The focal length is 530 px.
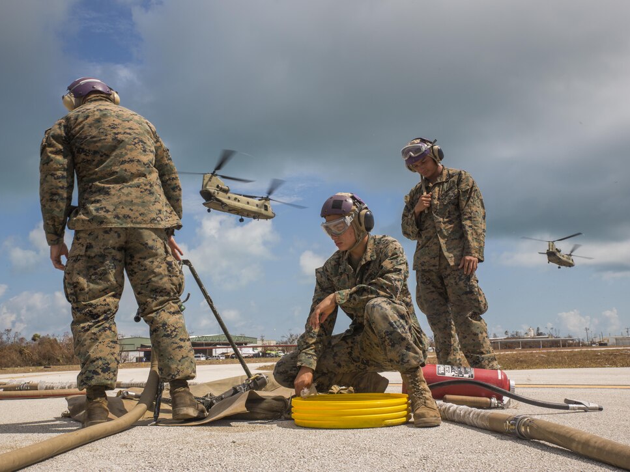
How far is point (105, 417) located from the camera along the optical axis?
11.5ft

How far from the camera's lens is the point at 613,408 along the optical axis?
4108mm

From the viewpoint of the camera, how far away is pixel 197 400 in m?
4.09

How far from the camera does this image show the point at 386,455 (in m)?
2.40

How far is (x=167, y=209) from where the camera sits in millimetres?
4054

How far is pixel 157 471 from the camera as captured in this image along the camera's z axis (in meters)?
2.22

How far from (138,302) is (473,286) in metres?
3.19

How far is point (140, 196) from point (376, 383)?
7.79ft

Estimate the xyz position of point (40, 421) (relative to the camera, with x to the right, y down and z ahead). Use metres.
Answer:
(-2.16, 1.46, 4.19)

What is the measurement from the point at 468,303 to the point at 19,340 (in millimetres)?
31735

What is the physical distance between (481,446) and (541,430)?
0.97 feet

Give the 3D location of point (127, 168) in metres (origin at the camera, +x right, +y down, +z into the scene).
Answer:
(-1.36, -0.49, 3.84)

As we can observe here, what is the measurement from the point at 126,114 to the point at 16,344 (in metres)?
29.9

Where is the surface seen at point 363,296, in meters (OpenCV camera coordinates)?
(0.35, 0.44, 3.83)

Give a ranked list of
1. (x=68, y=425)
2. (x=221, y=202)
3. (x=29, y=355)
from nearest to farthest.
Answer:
(x=68, y=425) < (x=29, y=355) < (x=221, y=202)

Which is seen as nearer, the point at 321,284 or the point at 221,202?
the point at 321,284

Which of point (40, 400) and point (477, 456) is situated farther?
point (40, 400)

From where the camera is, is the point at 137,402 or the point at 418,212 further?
the point at 418,212

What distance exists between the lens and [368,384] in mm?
4341

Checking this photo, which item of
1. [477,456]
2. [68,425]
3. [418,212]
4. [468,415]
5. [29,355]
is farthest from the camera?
[29,355]

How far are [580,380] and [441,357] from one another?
3352 millimetres

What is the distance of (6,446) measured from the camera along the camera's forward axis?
290cm

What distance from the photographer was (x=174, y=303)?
12.7 feet
